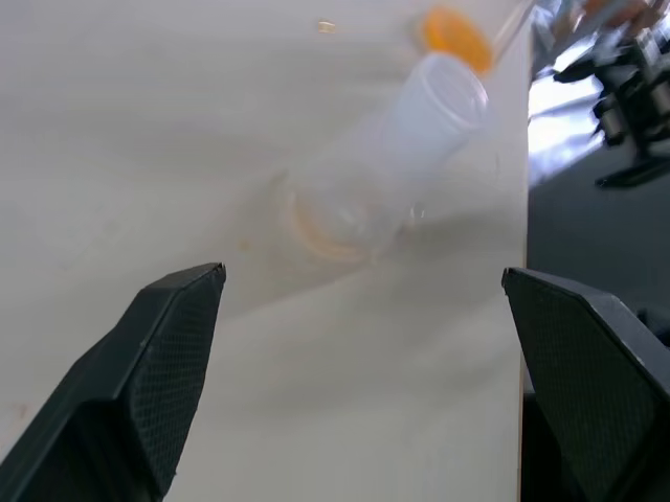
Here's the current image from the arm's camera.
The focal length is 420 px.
Q: For this image, is the camera closer to pixel (561, 297) or not, when compared with pixel (296, 219)?
A: Yes.
Q: what's the gap in depth from pixel (277, 166) to pixel (328, 30)
Tell me briefly.
A: That's about 80 mm.
Q: Could you estimate how much farther pixel (288, 221) is from the camera than pixel (584, 423)? Tell me briefly.
A: 207 mm, approximately.
Q: Taking depth into account, what's the distance between pixel (288, 221) and pixel (137, 340)? Tell me briefly.
A: Just about 216 mm.
Q: What distance separates pixel (137, 340) from the camera? Tell me briefly.
A: Somewhere near 64 mm.
Q: Roughly how far is pixel (277, 166) from pixel (584, 423) in the actual scene? Tell me briefly.
A: Close to 250 mm.
